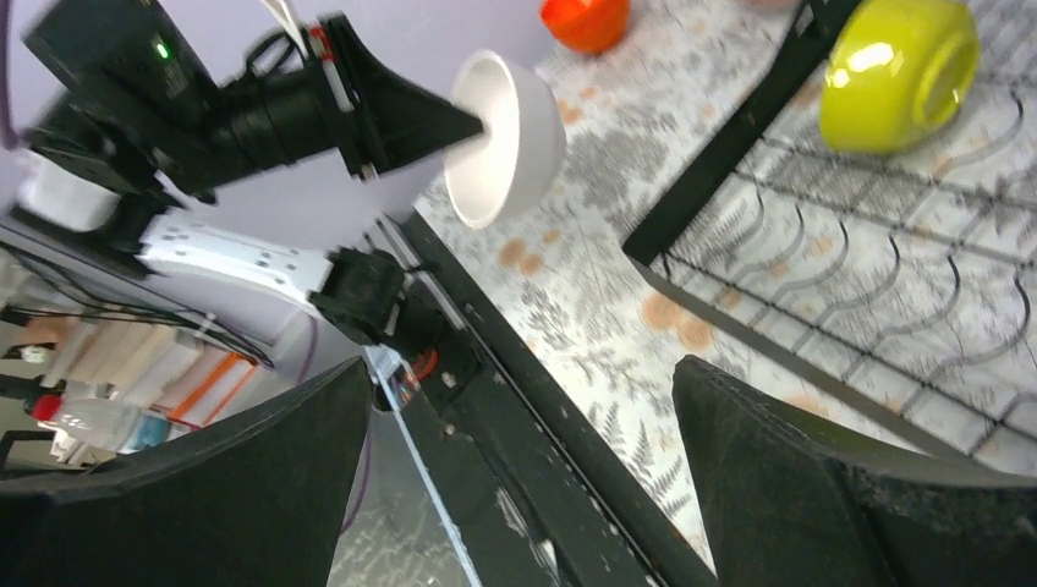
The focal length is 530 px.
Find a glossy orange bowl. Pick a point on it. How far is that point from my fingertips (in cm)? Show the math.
Where the fingertips would meet: pixel (520, 364), depth ≈ 14.9 cm
Glossy orange bowl: pixel (585, 23), depth ≈ 65.0 cm
Forward = object depth − fingertip depth = 65.0 − 14.9 = 50.1 cm
Right of the fingertips ≈ 7.7 cm
Down from the fingertips ≈ -35.9 cm
Total distance = √(forward² + right² + down²) = √(50.1² + 7.7² + (-35.9)²) = 62.1 cm
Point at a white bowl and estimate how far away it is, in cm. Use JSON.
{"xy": [484, 159], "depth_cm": 38.8}
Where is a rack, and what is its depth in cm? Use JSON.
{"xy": [855, 259], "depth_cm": 38.4}
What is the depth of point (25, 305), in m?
0.686
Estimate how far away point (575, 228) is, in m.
0.574
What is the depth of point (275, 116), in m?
0.322
